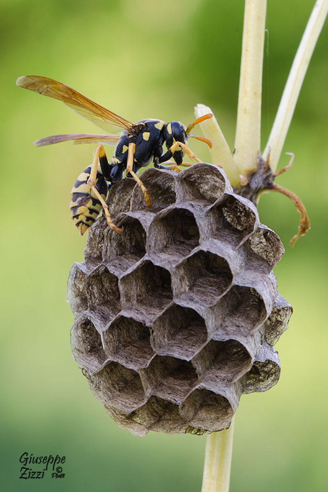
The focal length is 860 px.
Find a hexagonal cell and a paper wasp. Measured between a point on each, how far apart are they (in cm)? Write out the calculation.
Hexagonal cell: at (102, 296), depth ≈ 8.1 cm
Paper wasp: at (125, 153), depth ≈ 8.6 cm
Offset in the image plane ≈ 1.4 cm
Depth offset = 8.6 − 8.1 = 0.5 cm
Distance = √(offset in the image plane² + depth offset²) = √(1.4² + 0.5²) = 1.5 cm
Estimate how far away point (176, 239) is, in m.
0.08
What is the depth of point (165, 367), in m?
0.08
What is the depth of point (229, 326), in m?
0.07
